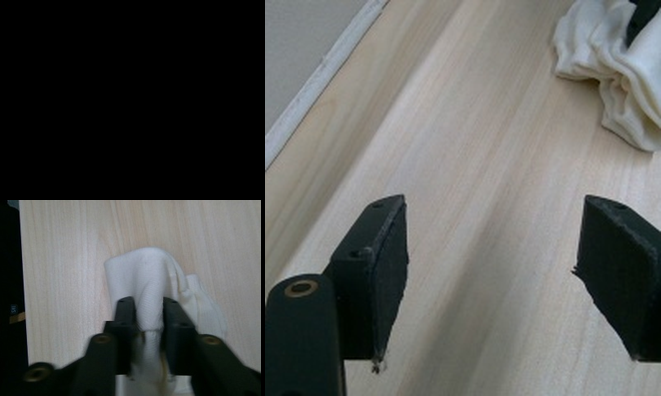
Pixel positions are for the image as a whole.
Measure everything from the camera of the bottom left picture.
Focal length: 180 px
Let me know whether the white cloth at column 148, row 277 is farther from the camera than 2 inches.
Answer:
Yes.
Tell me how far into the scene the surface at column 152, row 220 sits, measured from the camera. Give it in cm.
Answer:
14 centimetres.
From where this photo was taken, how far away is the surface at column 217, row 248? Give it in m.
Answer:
0.13 metres.
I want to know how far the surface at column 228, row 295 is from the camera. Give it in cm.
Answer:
13 centimetres.
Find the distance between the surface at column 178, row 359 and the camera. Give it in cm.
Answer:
7 centimetres.
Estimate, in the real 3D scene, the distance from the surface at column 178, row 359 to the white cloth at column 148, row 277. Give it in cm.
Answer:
4 centimetres.
